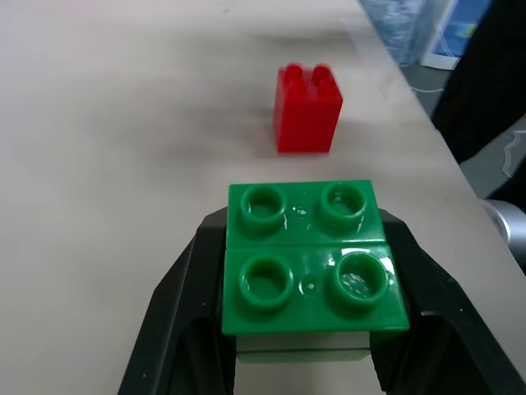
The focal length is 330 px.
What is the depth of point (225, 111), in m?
0.21
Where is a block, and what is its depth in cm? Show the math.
Location: (307, 106)
Edge pixels: (308, 69), (308, 152)
Apparent size = 152 − 69 = 83 px
Physical size ≈ 4.5 cm
Distance from the camera = focal length × physical size ÷ apparent size = 330 × 4.5 ÷ 83 = 17.9 cm
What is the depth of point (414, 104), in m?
0.23
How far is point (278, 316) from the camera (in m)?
0.06
